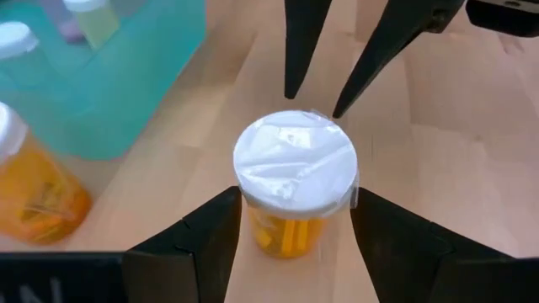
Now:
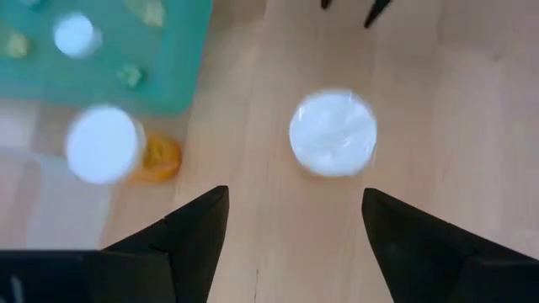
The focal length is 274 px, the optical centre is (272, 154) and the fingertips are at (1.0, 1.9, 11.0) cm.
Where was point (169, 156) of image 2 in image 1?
[69, 200]
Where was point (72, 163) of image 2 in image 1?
out of view
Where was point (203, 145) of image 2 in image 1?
[125, 200]
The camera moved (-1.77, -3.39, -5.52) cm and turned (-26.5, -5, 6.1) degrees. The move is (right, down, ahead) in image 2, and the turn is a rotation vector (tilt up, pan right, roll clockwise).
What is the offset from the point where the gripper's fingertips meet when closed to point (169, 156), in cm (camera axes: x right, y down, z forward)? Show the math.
In image 1: (69, 200)
Lens distortion: small
Corrected for the turn = (69, 200) rotated by (26.5, 5, -6.1) degrees = (101, 91)
Shift in x = 101 - 169 = -68 px
Pixels from centre = 101 - 272 = -171 px
Depth = (focal length × move right - pixels from centre × move ahead) / shift = (274 × (-1.77) - (-171) × (-5.52)) / (-68) = (-484.98 - 943.92) / (-68) = -1428.9 / (-68) = 21.0 cm
Right of the camera = (x - centre x) × depth / focal length = (169 - 272) × 21.0 / 274 = -7.9 cm
Down from the camera = (y - centre y) × depth / focal length = (156 - 154) × 21.0 / 274 = 0.2 cm
From the fingertips = (right, down, depth) - fingertips = (-7.9, 0.2, 21.0) - (1.0, 1.9, 11.0) = (-8.9, -1.7, 10.0) cm
Between the fingers? no
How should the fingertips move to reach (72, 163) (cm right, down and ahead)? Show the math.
In image 1: out of view, so can't triangulate
Depth ≈ 15.2 cm
Right of the camera = (x - centre x) × depth / focal length = (72 - 272) × 15.2 / 274 = -11.1 cm
Down from the camera = (y - centre y) × depth / focal length = (163 - 154) × 15.2 / 274 = 0.5 cm
From the fingertips = (right, down, depth) - fingertips = (-11.1, 0.5, 15.2) - (1.0, 1.9, 11.0) = (-12.1, -1.4, 4.2) cm
Between the fingers? no
